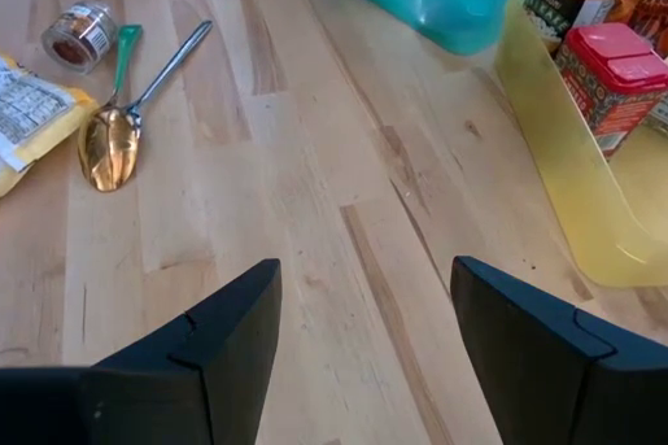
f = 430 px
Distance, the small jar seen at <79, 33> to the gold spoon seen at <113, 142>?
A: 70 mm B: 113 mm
B

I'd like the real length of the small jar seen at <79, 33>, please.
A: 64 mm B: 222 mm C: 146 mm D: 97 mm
A

